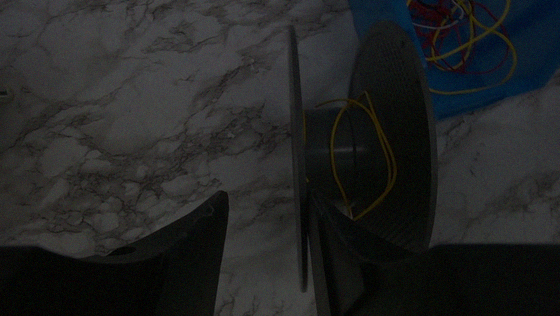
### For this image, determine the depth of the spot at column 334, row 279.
8.0 cm

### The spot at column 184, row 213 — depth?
32.8 cm

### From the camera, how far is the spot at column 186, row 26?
35.0 cm

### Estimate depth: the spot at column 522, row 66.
28.9 cm

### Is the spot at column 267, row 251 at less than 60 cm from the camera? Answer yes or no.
yes

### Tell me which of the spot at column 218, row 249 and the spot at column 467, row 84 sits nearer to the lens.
the spot at column 218, row 249

